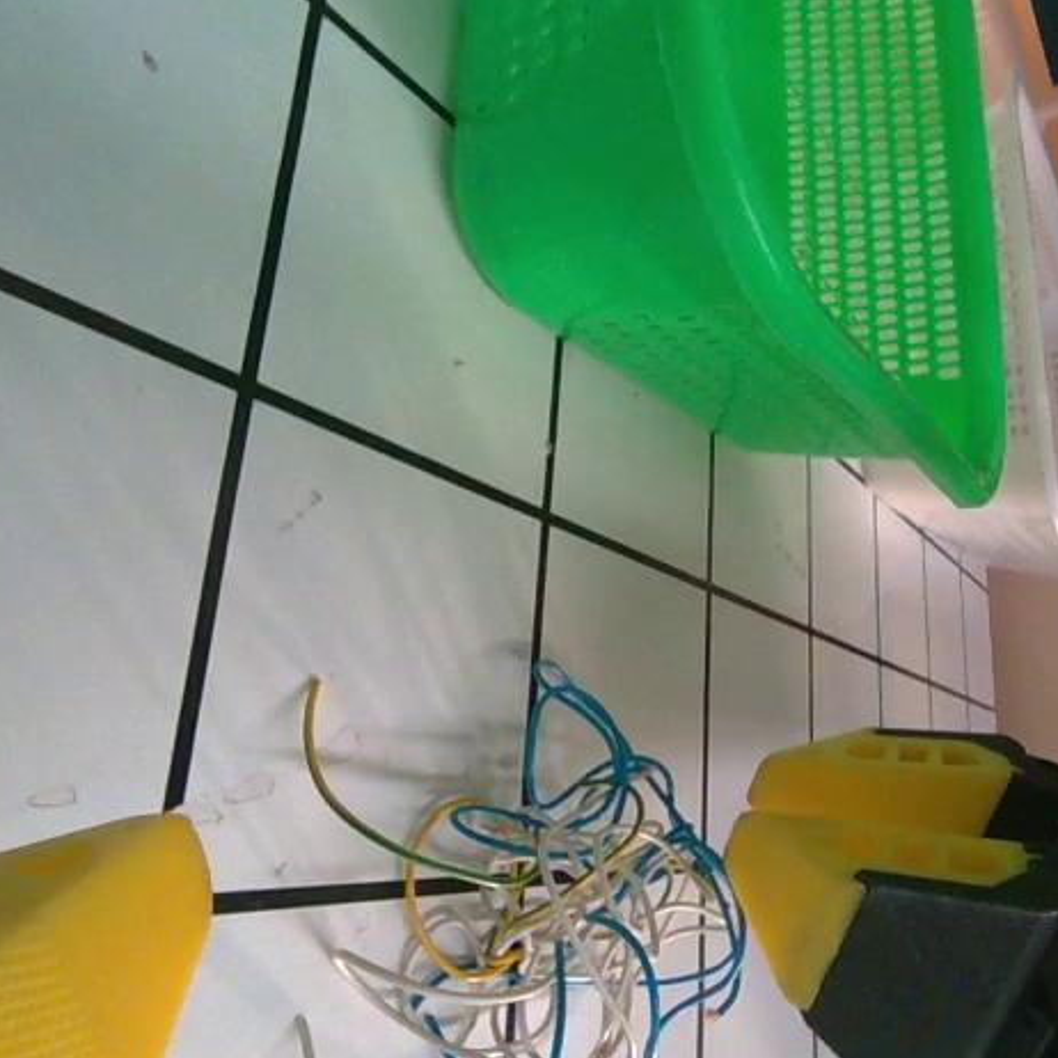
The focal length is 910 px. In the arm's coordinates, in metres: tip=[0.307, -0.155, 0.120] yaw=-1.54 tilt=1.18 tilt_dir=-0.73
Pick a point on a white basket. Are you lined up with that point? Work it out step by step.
White basket: pixel (1049, 520)
Where the gripper would land if lowered straight down: (82, 829)
Error right in the image ~ 0.376 m
Error up in the image ~ 0.131 m
Image right, in the arm's axes = (cos(yaw), sin(yaw)) = (cos(-1.54), sin(-1.54)) = (0.031, -1.000)
Image up, in the arm's axes = (-sin(yaw), cos(yaw)) = (1.000, 0.031)
Move = error right * image right + error up * image up = 0.376 * (0.031, -1.000) + 0.131 * (1.000, 0.031) = (0.143, -0.372) m
New position = tip + move = (0.307, -0.155) + (0.143, -0.372) = (0.450, -0.527) m
Length of the move = sqrt(0.143**2 + (-0.372)**2) = 0.399 m
Lined up (within 0.02 m)? 0.399 >= 0.02, so no
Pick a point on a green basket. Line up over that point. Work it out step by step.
Green basket: pixel (720, 177)
Where the gripper would land if lowered straight down: (82, 829)
Error right in the image ~ 0.047 m
Error up in the image ~ 0.118 m
Image right, in the arm's axes = (cos(yaw), sin(yaw)) = (cos(-1.54), sin(-1.54)) = (0.031, -1.000)
Image up, in the arm's axes = (-sin(yaw), cos(yaw)) = (1.000, 0.031)
Move = error right * image right + error up * image up = 0.047 * (0.031, -1.000) + 0.118 * (1.000, 0.031) = (0.119, -0.043) m
New position = tip + move = (0.307, -0.155) + (0.119, -0.043) = (0.426, -0.198) m
Length of the move = sqrt(0.119**2 + (-0.043)**2) = 0.127 m
Lined up before moving (within 0.02 m)? 0.127 >= 0.02, so no
